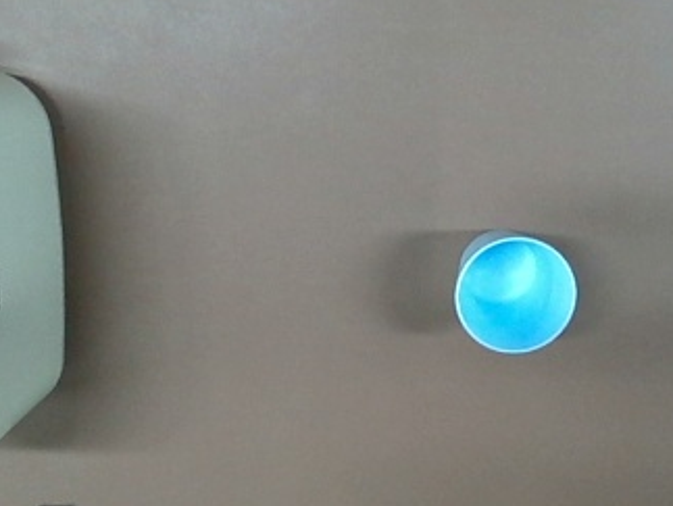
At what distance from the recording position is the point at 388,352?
61.5 centimetres

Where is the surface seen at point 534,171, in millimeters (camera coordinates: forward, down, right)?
(581, -59, 144)

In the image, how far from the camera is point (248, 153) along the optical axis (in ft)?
1.935

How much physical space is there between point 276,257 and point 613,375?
272mm

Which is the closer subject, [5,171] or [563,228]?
[5,171]

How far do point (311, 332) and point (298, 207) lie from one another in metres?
0.096

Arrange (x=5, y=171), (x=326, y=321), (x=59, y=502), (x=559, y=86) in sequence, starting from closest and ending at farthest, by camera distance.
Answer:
(x=5, y=171) < (x=559, y=86) < (x=326, y=321) < (x=59, y=502)

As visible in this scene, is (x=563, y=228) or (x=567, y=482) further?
(x=567, y=482)

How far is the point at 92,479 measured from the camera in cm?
65.1

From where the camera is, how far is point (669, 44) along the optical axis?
55.7 cm

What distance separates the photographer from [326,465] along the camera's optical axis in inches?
25.05

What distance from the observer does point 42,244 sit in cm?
55.3

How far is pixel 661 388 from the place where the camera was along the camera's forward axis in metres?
0.608

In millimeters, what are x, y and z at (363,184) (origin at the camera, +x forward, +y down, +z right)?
(590, -50, 20)

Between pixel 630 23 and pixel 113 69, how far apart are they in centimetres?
36.7

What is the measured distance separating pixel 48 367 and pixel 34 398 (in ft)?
0.079

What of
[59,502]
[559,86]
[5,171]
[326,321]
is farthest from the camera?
[59,502]

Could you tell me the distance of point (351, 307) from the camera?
609 millimetres

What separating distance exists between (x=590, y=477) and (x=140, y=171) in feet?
1.370

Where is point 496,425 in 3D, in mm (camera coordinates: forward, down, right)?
(622, 134, 125)

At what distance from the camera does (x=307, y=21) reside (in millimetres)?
569

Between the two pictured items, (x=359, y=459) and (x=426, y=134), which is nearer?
(x=426, y=134)

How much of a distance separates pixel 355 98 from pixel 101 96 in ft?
0.601
